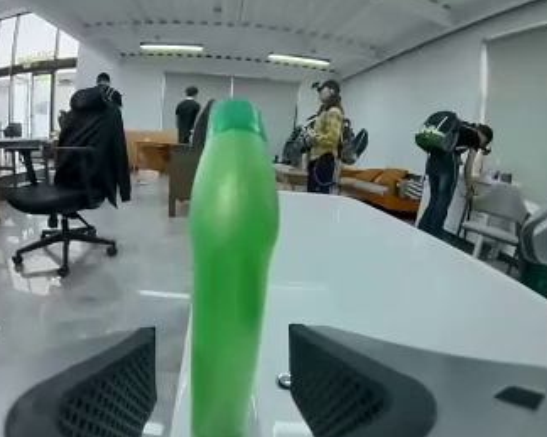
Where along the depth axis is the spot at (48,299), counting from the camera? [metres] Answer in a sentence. The distance between the lens and the spot at (48,299) is 0.91 m.
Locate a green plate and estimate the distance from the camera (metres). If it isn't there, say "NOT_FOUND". NOT_FOUND
